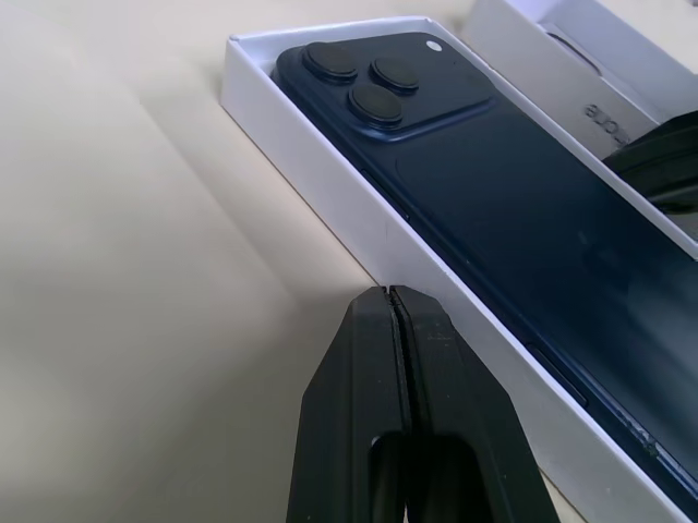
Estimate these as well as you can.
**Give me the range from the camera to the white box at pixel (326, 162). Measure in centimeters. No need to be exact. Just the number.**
10

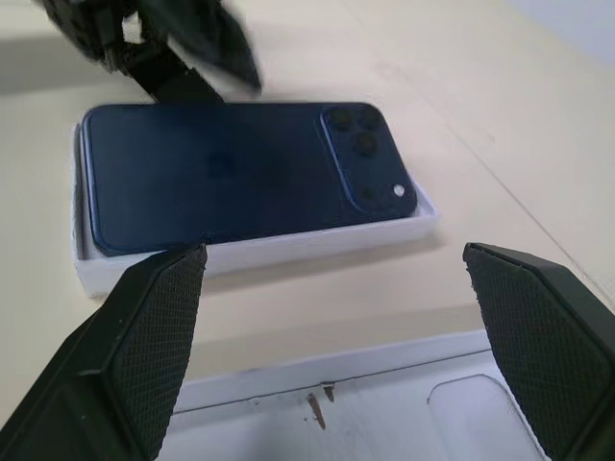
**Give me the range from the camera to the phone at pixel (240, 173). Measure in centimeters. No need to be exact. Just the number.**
18

